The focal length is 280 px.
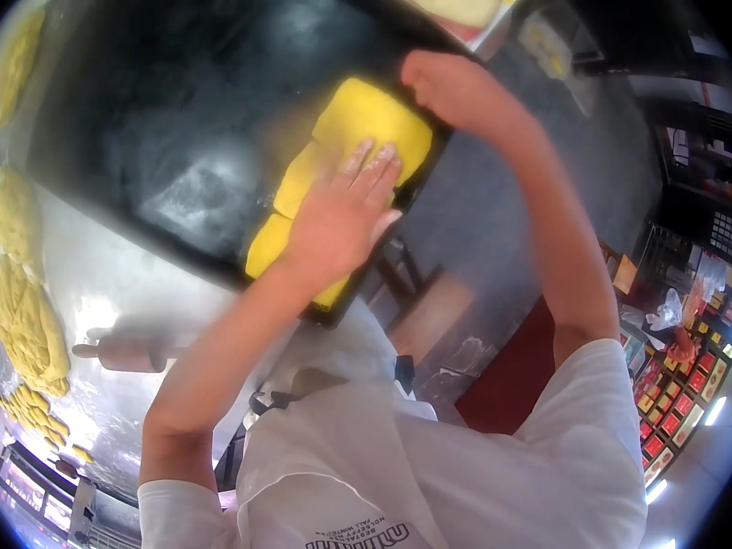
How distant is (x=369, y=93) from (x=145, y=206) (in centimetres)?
32.0

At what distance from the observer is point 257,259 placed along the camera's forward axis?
0.333 meters

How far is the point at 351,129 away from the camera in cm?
29.7

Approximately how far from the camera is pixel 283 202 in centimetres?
31.7

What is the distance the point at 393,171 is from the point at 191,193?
24.8 centimetres

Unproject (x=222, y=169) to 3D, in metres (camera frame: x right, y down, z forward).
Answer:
(-0.169, -0.124, 0.285)

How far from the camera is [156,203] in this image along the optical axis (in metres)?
0.278

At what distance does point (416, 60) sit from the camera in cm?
22.6

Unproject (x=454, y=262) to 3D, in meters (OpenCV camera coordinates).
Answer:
(0.535, -0.068, 1.643)

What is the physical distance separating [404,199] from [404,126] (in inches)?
3.70

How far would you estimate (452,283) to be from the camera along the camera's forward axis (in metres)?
0.678

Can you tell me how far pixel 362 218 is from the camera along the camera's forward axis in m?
0.297

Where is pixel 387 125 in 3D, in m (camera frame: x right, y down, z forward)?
(0.027, -0.177, 0.303)

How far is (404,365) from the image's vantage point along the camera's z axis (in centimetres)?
42.4

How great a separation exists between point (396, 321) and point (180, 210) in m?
0.550

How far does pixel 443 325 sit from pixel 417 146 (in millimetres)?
515

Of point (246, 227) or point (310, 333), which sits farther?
point (310, 333)

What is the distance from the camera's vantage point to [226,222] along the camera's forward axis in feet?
1.026

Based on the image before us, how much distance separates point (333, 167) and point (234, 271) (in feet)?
0.609
